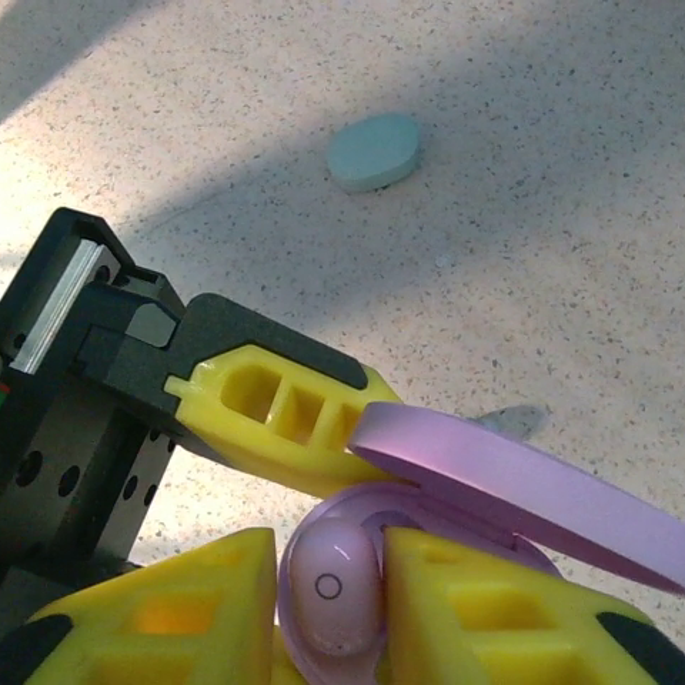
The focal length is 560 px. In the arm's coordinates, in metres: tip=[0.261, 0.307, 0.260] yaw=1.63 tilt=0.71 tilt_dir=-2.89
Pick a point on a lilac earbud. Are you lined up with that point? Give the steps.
Lilac earbud: at (328, 578)
Going straight down, the gripper lands at: (328, 555)
Offset right in the image: about 0.001 m
Offset up in the image: about -0.003 m
Image right, in the arm's axes = (cos(yaw), sin(yaw)) = (cos(1.63), sin(1.63)) = (-0.059, 0.998)
Image up, in the arm's axes = (-sin(yaw), cos(yaw)) = (-0.998, -0.059)
Move = offset right * image right + offset up * image up = 0.001 * (-0.059, 0.998) + (-0.003) * (-0.998, -0.059) = (0.003, 0.001) m
Goal = tip + move = (0.261, 0.307) + (0.003, 0.001) = (0.264, 0.308) m
Length of the move = sqrt(0.003^2 + 0.001^2) = 0.003 m
Lined up (within 0.02 m)? 0.003 < 0.02, so yes
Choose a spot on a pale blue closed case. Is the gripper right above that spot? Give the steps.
Pale blue closed case: at (373, 151)
Going straight down, the gripper lands at: (328, 555)
Offset right in the image: about -0.004 m
Offset up in the image: about 0.214 m
Image right, in the arm's axes = (cos(yaw), sin(yaw)) = (cos(1.63), sin(1.63)) = (-0.059, 0.998)
Image up, in the arm's axes = (-sin(yaw), cos(yaw)) = (-0.998, -0.059)
Move = offset right * image right + offset up * image up = -0.004 * (-0.059, 0.998) + 0.214 * (-0.998, -0.059) = (-0.213, -0.017) m
Goal = tip + move = (0.261, 0.307) + (-0.213, -0.017) = (0.048, 0.290) m
Length of the move = sqrt((-0.213)^2 + (-0.017)^2) = 0.214 m
Lined up (within 0.02 m)? 0.214 >= 0.02, so no
